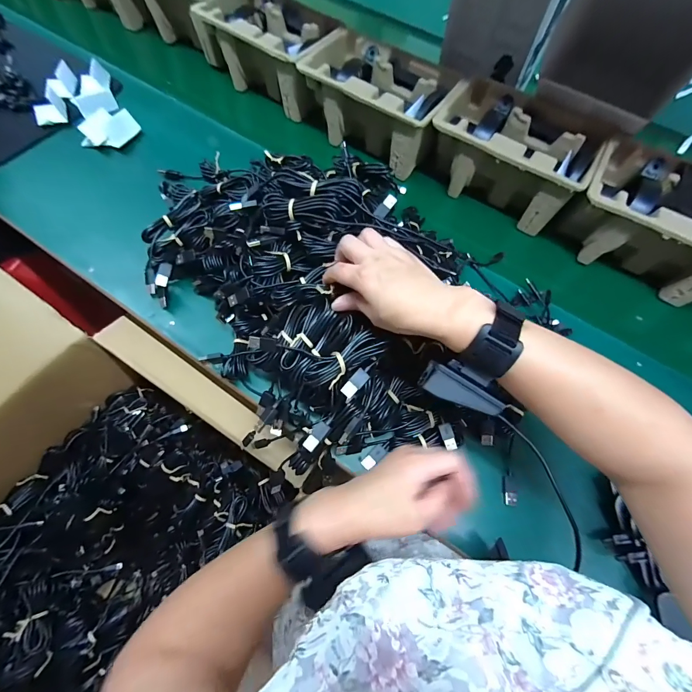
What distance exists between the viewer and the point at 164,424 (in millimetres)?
598

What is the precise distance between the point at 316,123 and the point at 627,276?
1.932 ft

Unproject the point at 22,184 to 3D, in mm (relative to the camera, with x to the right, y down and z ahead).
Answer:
(-506, -253, 528)

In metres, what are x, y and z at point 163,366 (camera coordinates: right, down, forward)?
(-0.256, 0.029, 0.473)

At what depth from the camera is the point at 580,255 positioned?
19.97 inches

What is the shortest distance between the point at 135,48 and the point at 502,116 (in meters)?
0.793

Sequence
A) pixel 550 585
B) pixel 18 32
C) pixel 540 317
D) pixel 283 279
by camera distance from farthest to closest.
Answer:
1. pixel 18 32
2. pixel 540 317
3. pixel 283 279
4. pixel 550 585

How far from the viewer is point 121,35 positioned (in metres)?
0.752

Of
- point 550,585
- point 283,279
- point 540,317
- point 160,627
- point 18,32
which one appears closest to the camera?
point 550,585

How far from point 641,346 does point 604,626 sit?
1.674 ft

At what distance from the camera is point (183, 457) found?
534mm

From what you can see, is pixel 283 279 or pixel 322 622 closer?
pixel 322 622

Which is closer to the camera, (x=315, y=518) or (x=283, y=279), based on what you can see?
(x=315, y=518)

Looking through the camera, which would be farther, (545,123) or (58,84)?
(58,84)

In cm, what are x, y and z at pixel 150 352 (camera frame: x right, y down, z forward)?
(-27.8, 1.0, 48.0)

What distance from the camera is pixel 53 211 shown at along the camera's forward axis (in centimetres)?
51.5

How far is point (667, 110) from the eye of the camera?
2.485ft

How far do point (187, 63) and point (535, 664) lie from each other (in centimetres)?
105.0

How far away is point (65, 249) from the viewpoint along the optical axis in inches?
19.04

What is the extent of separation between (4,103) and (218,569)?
0.828m

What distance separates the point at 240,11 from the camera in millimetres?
584

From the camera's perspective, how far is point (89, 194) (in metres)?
0.541

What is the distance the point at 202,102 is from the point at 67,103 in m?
0.276
